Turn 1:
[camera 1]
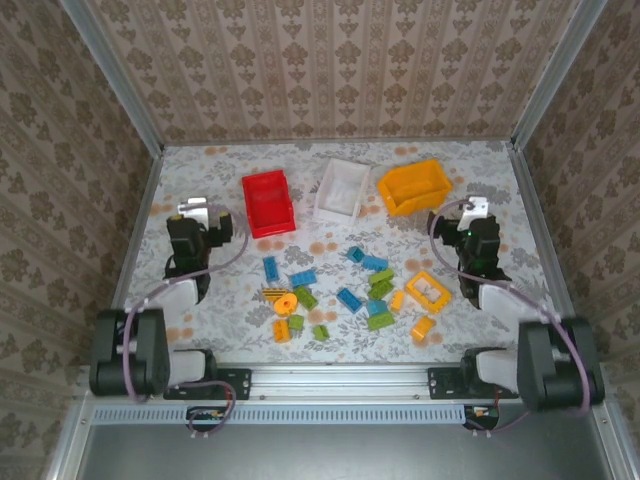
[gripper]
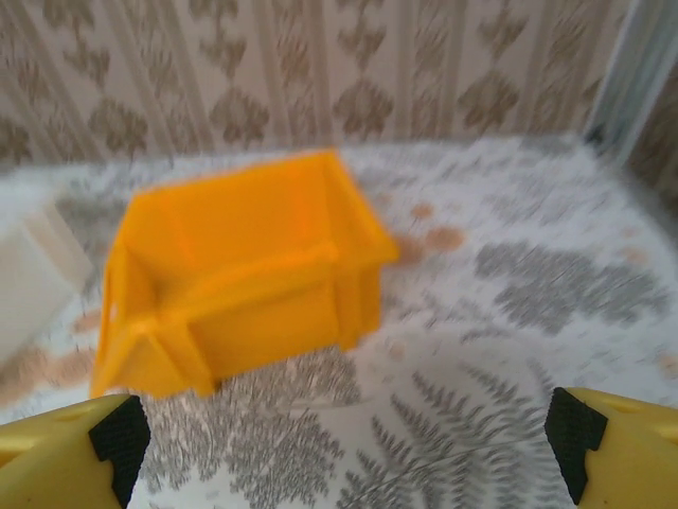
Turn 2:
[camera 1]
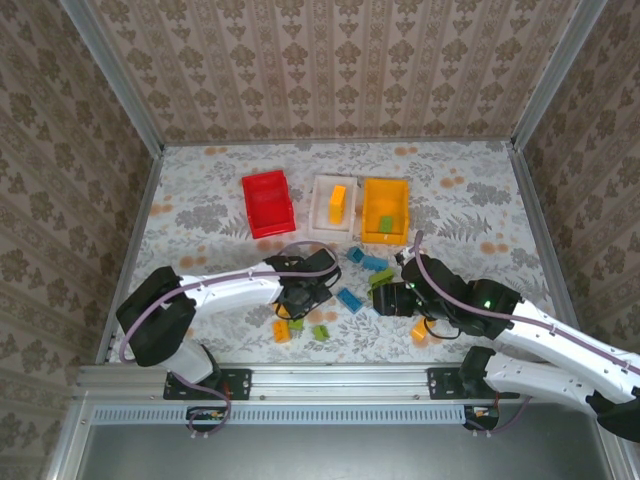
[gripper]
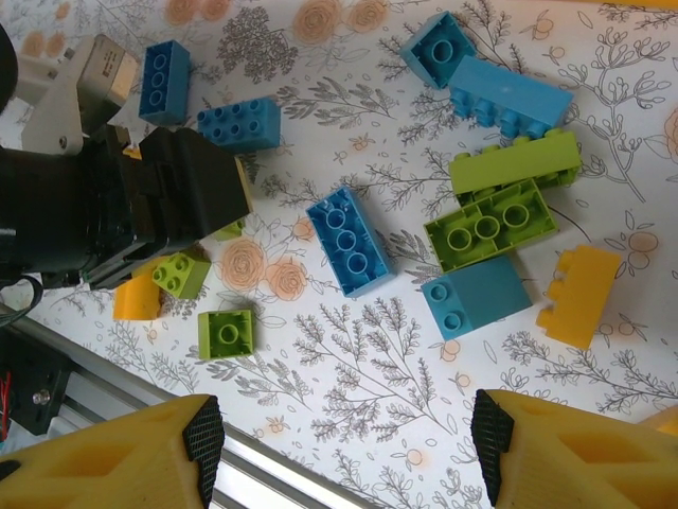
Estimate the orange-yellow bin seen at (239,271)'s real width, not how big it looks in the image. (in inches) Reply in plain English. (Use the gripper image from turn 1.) Looks like 5.1 inches.
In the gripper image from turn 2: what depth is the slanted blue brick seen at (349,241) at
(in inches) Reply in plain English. 10.4 inches from the camera.
